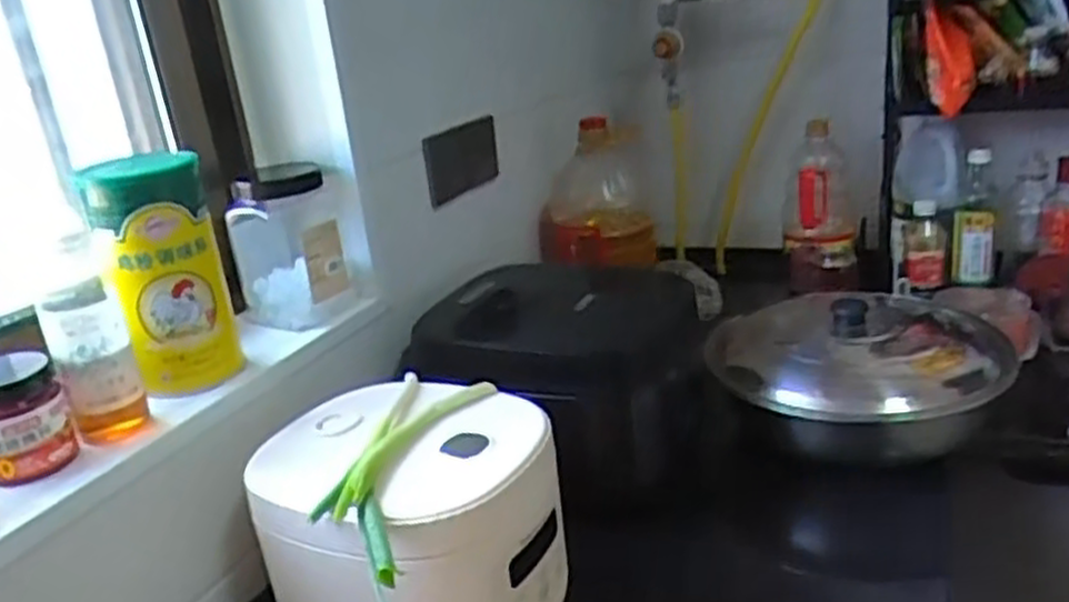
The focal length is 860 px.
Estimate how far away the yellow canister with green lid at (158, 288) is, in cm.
77.8
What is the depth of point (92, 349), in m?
0.68
